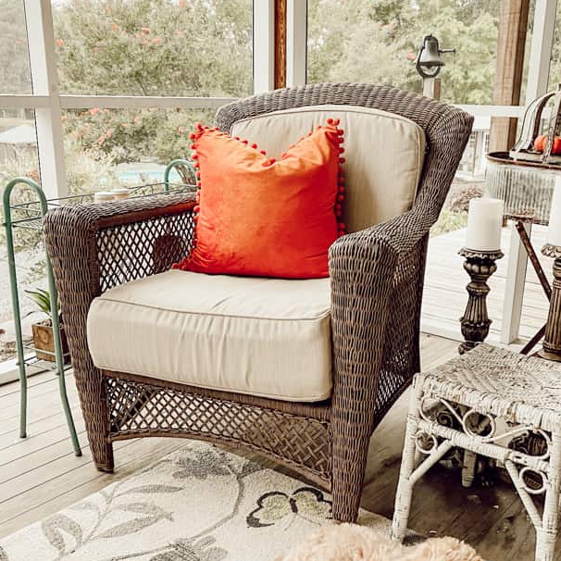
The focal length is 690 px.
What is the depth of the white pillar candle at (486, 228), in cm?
181.1
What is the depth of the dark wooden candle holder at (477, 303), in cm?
189.0
